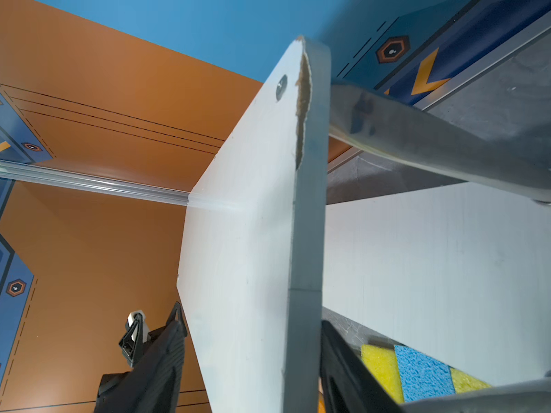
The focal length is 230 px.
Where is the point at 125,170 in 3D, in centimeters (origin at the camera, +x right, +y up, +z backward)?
(-50.5, 11.4, -72.1)

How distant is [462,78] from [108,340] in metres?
1.06

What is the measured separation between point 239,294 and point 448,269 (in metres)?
0.29

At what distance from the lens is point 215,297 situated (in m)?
0.17

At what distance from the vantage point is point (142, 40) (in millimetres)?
330

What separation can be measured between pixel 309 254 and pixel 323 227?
0.038 feet

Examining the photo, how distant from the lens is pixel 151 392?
0.207ft

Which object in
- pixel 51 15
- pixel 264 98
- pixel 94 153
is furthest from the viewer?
pixel 94 153

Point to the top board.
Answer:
(249, 214)

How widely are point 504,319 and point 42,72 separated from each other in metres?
0.74

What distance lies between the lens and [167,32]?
0.32m

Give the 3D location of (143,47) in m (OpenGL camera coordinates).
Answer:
(-0.212, 0.237, -0.341)

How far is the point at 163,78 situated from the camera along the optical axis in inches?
15.60

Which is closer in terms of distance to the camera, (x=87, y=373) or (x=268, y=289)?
(x=268, y=289)

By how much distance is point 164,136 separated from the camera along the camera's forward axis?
0.56m

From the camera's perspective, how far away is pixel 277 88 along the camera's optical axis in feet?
0.39

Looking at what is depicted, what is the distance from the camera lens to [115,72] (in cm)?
37.7

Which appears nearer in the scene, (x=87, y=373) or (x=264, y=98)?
(x=264, y=98)
